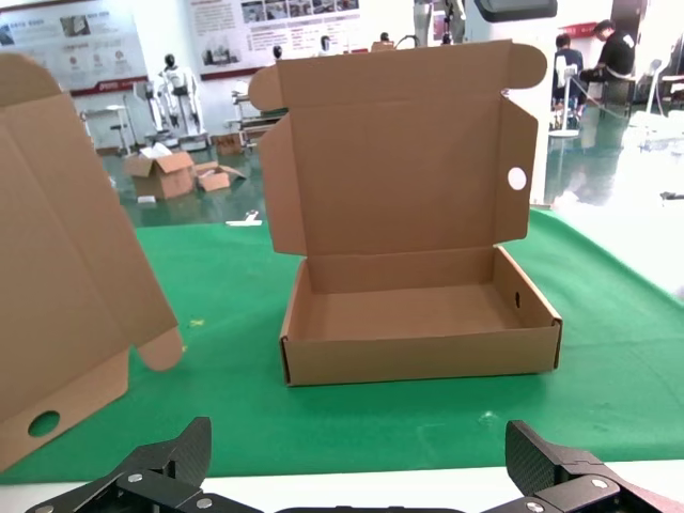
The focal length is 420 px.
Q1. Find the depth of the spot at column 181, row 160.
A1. 380.2 centimeters

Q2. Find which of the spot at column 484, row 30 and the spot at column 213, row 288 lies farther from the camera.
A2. the spot at column 484, row 30

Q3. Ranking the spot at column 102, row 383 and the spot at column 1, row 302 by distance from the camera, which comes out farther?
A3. the spot at column 102, row 383

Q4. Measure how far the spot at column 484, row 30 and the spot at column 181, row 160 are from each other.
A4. 300.0 centimeters

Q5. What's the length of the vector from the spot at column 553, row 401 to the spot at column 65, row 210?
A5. 43.1 centimeters

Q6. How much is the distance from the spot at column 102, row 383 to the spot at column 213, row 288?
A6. 21.2 centimeters

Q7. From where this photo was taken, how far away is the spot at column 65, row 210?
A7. 35.1 centimeters

